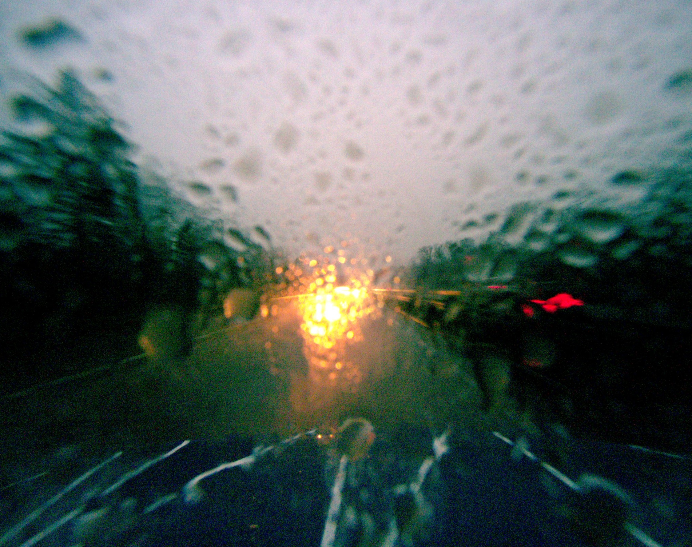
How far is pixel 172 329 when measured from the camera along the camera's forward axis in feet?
44.0

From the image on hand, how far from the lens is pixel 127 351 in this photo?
28.2 feet

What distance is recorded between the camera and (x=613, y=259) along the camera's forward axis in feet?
111

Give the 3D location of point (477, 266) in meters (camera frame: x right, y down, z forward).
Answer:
(33.48, -1.61, 70.56)

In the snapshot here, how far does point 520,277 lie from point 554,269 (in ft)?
106

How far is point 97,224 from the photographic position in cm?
2788

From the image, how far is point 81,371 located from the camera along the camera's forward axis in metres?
6.47

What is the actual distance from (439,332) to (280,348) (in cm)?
522

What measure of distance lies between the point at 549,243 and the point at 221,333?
51.5m

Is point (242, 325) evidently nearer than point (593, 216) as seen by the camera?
Yes

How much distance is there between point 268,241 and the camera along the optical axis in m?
78.3

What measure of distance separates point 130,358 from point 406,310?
13772 millimetres

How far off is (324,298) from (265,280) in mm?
14148

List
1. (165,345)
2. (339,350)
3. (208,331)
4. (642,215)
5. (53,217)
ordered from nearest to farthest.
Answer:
(339,350)
(165,345)
(208,331)
(53,217)
(642,215)

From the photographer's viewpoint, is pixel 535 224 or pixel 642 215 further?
pixel 535 224

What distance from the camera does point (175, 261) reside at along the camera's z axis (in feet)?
120

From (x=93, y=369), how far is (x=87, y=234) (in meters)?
28.1

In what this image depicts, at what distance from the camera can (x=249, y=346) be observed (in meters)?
8.53

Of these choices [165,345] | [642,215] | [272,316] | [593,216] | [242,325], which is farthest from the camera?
[593,216]

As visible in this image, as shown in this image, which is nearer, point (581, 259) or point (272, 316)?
point (272, 316)

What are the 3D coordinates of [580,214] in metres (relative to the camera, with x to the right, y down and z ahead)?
(35.58, -8.82, 42.13)

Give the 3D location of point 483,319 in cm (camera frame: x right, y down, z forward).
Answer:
(395, 133, 785)

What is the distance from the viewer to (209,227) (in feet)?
134
